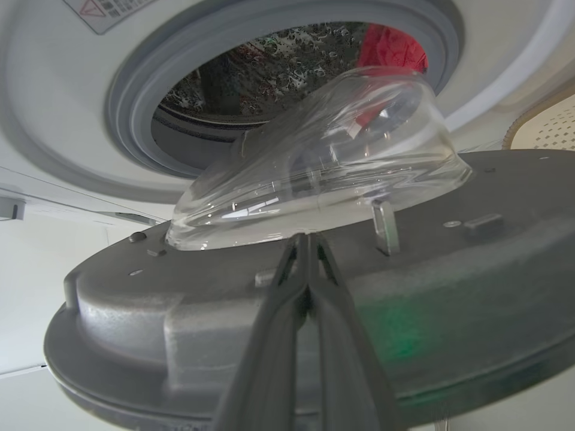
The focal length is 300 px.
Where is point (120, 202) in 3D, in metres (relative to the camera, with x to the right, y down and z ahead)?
(-0.199, -0.016, 0.355)

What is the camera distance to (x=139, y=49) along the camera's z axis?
15.3 cm

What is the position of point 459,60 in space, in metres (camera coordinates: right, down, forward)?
(0.121, -0.110, 0.209)

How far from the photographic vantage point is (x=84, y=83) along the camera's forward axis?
165 millimetres

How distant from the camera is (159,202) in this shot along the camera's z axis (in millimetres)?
384

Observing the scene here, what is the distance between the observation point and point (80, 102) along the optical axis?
178 millimetres

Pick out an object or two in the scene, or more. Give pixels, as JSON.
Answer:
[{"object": "glass bowl", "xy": [327, 167]}, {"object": "steel drum", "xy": [249, 78]}, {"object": "red clothes", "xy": [393, 48]}]

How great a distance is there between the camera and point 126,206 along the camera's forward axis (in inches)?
14.84

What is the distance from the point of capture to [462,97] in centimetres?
26.3

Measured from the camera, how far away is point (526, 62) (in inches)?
8.44

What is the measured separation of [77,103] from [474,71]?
275mm

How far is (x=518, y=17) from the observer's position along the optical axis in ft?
0.568
